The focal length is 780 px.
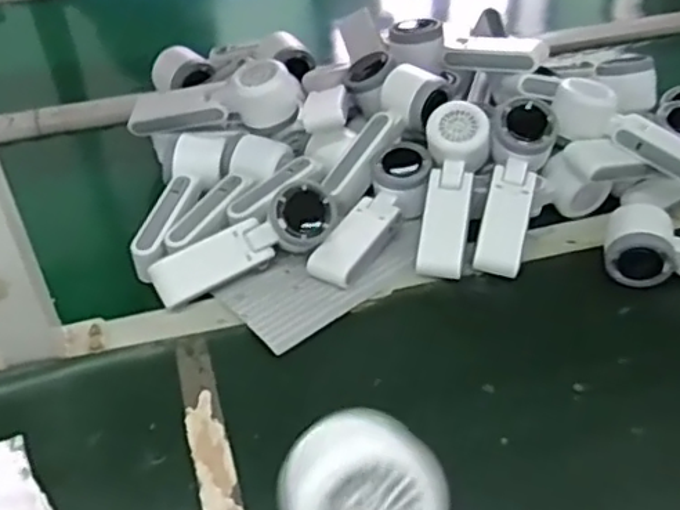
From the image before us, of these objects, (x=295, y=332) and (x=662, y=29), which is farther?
(x=662, y=29)

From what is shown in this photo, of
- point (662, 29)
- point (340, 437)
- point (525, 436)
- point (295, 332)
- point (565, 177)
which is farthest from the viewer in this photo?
point (662, 29)

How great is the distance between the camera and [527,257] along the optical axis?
0.70 metres

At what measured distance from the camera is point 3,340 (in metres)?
0.59

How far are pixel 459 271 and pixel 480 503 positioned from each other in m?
0.20

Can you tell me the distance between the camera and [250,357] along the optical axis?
0.62 meters

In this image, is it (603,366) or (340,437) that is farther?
(603,366)

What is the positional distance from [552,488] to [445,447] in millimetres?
81

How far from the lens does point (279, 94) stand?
74.9cm

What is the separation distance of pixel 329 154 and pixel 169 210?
6.47 inches

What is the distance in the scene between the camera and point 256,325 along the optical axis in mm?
639

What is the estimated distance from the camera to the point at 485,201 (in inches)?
27.37

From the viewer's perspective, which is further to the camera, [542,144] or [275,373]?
[542,144]

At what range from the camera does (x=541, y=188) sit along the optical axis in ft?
2.40

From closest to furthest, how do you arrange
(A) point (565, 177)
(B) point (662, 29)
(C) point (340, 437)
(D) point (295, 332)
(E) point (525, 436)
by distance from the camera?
(C) point (340, 437) → (E) point (525, 436) → (D) point (295, 332) → (A) point (565, 177) → (B) point (662, 29)

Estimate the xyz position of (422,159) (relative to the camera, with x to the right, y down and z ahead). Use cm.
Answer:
(7.7, -8.9, 72.1)

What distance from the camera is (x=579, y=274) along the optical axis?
68.5 centimetres

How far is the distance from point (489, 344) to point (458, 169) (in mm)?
167

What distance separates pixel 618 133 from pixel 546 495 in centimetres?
34.1

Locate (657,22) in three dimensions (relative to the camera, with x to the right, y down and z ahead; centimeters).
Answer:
(43.1, -31.5, 103.3)

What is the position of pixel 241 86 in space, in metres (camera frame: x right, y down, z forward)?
(-0.093, -0.159, 0.736)

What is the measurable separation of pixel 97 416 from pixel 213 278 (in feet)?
0.48

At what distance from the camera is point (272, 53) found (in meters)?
0.86
